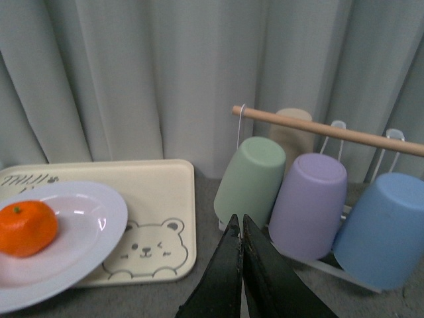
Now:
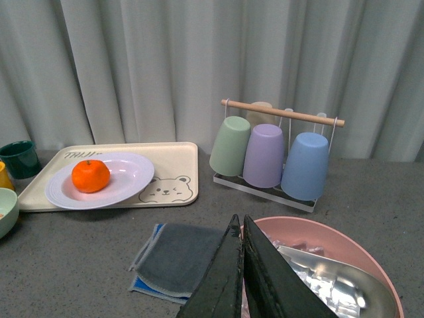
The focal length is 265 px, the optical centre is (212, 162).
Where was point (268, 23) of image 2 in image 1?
out of view
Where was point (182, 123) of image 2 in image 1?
[172, 135]
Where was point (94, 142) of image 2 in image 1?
[46, 160]
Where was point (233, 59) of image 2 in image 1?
[249, 42]
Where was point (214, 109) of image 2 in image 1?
[220, 117]
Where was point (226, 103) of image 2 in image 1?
[242, 111]
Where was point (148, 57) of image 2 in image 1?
[117, 37]
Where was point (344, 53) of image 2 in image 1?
[422, 34]
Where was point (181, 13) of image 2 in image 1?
out of view
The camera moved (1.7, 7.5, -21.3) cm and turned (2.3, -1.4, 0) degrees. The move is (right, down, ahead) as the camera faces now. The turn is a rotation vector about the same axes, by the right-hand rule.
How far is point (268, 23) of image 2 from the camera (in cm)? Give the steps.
Same point in image 1: out of view, so can't triangulate
Depth by eye: about 57.6 cm
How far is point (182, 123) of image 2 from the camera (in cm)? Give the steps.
Same point in image 1: (172, 135)
Lens distortion: small
With the camera's turn undone = (172, 135) rotated by (-2.3, 1.4, 0) degrees = (179, 146)
Parallax in y = 146 - 123 = 23 px
Pixels from centre = 146 - 162 = -16 px
Depth = (focal length * move down - pixels from centre * move ahead) / parallax = (265 * 7.5 - (-16) * (-21.3)) / 23 = (1987.5 - 340.8) / 23 = 1646.7 / 23 = 71.6 cm
